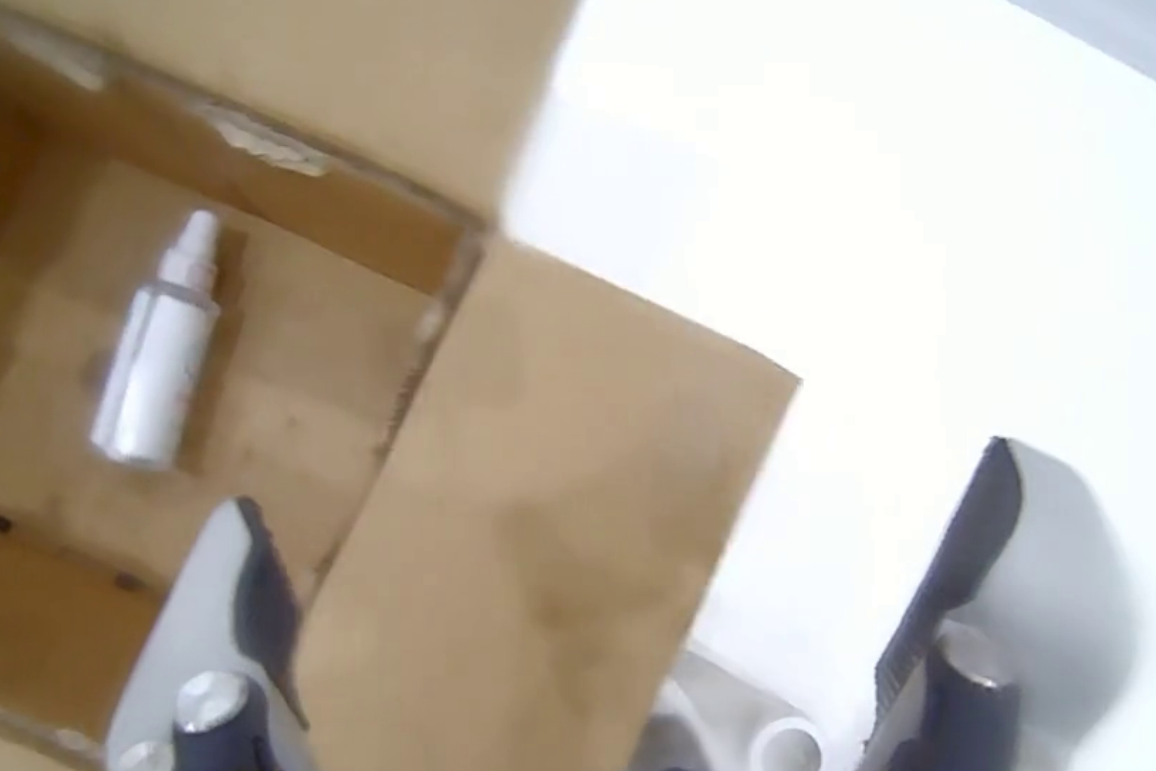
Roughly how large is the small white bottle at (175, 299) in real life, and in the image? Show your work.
Actual size ≈ 13.5 cm
Opposite edges: (128, 463), (202, 210)
Apparent size = √((202 − 128)² + (463 − 210)²) = 264 px
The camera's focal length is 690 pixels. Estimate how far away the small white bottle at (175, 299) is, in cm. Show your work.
Distance from the camera = focal length × actual size ÷ apparent size = 690 × 13.5 ÷ 264 = 35.3 cm
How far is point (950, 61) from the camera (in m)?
0.414
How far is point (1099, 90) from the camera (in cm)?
42.0
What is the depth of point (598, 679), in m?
0.234
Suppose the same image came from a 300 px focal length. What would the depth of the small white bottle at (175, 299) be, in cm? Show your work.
Distance from the camera = focal length × actual size ÷ apparent size = 300 × 13.5 ÷ 264 = 15.3 cm
